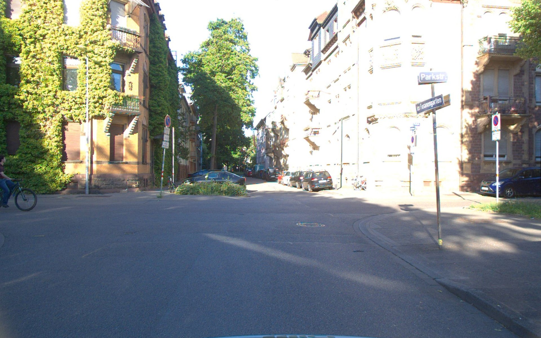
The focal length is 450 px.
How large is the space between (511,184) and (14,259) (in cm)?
2456

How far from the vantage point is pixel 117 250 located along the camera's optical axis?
8160mm

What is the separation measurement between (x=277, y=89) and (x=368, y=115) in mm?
50377

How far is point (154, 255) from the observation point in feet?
25.2

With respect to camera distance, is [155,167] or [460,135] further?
[155,167]

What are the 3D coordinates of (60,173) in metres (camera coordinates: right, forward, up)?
(-11.45, 24.31, -0.39)

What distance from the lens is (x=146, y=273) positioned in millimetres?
6373

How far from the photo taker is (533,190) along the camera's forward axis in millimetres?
25164

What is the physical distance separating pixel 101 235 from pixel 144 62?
812 inches

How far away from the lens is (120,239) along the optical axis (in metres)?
9.45

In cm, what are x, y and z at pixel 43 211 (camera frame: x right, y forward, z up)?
(-784, 1545, -146)

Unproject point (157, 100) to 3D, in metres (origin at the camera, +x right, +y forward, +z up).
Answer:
(-8.08, 31.31, 4.32)

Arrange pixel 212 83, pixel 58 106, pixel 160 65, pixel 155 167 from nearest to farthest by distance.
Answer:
pixel 58 106 < pixel 160 65 < pixel 155 167 < pixel 212 83

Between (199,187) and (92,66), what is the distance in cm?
866

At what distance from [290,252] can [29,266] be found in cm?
418

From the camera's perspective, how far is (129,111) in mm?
25608

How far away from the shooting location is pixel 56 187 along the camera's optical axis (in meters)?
24.2

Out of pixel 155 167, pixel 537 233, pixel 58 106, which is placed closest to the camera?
pixel 537 233

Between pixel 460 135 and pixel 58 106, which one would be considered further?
pixel 460 135

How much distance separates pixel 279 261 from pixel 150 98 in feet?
85.2

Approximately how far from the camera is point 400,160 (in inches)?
1108

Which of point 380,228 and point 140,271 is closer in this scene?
point 140,271

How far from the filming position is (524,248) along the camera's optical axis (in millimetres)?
8128
